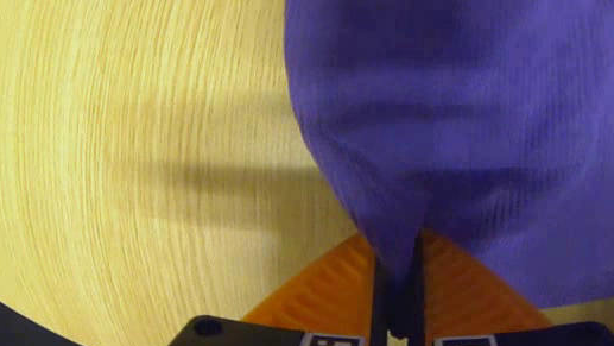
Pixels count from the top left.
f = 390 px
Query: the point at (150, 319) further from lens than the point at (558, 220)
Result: yes
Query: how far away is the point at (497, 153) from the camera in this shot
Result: 0.137m
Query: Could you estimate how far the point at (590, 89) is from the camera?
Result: 0.125m
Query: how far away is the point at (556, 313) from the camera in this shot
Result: 0.158m
